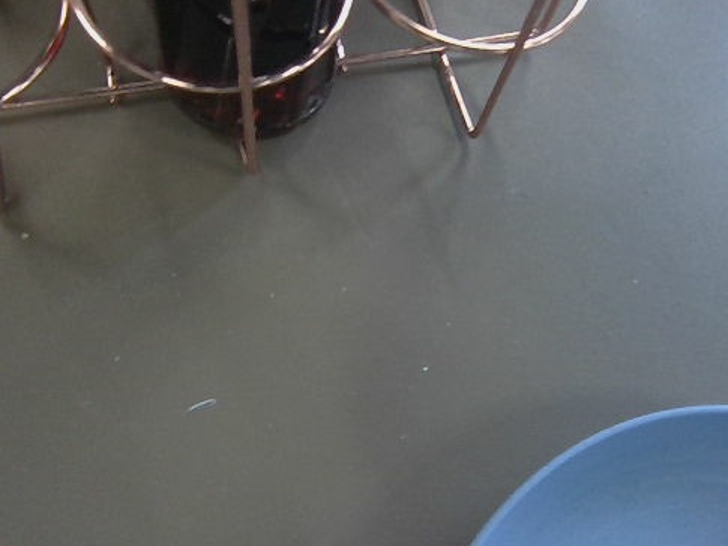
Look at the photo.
> Given the surface at (449, 540) and the surface at (556, 8), return the one closer to the camera.
a) the surface at (556, 8) b) the surface at (449, 540)
b)
> How far is the surface at (626, 176) from where the picture was taken?
a) 28.5 centimetres b) 16.1 centimetres
a)
> Give the depth of the surface at (312, 191) relative to the camera.
a) 12.7 centimetres b) 26.6 centimetres
b)
